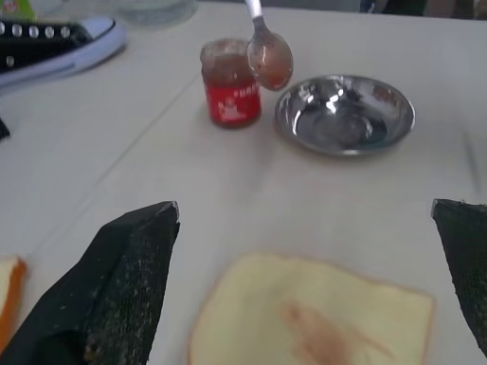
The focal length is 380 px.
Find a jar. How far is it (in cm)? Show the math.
Location: (231, 86)
Edge pixels: (222, 39), (239, 127)
Apparent size = sqrt((239 - 222)^2 + (127 - 39)^2) = 90 px
Physical size: about 9.0 cm
Depth = focal length * physical size / apparent size = 380 * 9.0 / 90 = 38.0 cm
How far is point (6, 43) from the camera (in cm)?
46.7
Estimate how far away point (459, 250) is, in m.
0.089
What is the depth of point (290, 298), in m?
0.247
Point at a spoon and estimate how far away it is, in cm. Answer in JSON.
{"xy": [269, 54], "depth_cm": 29.1}
